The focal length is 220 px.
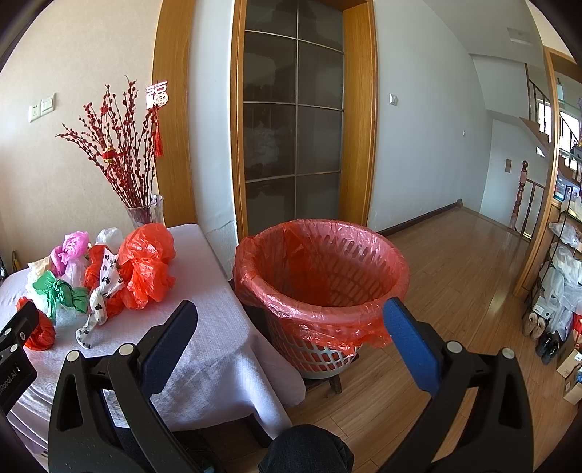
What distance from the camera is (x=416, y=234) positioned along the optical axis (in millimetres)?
2027

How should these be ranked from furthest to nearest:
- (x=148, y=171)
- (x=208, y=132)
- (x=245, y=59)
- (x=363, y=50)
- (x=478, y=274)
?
1. (x=478, y=274)
2. (x=363, y=50)
3. (x=245, y=59)
4. (x=208, y=132)
5. (x=148, y=171)

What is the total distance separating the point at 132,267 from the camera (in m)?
0.252

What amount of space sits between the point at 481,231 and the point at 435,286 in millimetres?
1817

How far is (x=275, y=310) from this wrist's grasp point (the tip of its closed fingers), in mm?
157

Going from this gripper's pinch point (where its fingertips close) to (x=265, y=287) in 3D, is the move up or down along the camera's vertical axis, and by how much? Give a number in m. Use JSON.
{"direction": "down", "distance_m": 0.032}

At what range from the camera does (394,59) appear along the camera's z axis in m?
1.225

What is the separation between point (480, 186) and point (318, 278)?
525.4cm

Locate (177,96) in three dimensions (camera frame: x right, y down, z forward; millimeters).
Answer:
(-475, -589, 722)

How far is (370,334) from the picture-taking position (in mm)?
274

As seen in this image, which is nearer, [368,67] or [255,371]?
[255,371]

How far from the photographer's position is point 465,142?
7.859ft

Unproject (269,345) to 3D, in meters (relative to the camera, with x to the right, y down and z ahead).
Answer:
(-0.027, 0.139, 0.264)

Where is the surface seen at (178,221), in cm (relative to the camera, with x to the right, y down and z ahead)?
(-52.3, -6.8, 95.5)

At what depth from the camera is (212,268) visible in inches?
13.88

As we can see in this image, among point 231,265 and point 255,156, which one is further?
point 255,156

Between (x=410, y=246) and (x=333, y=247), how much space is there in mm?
1629

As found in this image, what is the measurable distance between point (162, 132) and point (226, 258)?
730 millimetres

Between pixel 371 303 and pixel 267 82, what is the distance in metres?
1.393

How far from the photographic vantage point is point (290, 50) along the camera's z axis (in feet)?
3.650

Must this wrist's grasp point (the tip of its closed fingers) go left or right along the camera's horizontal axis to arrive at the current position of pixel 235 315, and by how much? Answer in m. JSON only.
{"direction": "left", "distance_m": 0.070}

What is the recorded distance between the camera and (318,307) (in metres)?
0.262

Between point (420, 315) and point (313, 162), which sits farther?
point (313, 162)

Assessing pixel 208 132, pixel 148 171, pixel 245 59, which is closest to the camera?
pixel 148 171

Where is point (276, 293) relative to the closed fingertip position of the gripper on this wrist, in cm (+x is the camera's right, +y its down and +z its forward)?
(-1.9, 3.7, 15.4)

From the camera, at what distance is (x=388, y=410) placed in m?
0.634

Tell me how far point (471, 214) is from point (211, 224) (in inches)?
147.37
